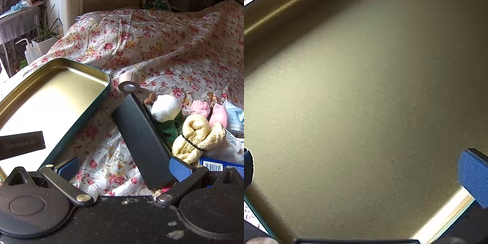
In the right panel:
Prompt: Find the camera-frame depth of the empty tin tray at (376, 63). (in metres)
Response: Looks like 0.235 m.

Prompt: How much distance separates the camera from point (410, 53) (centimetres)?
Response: Point (410, 53) sits about 23.9 cm away.

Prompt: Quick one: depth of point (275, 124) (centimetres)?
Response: It's 21.5 cm away.

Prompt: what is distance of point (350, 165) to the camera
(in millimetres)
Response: Close to 206 mm.

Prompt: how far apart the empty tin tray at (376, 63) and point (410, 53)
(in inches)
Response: Approximately 1.1 in.

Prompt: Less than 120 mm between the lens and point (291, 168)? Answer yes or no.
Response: No

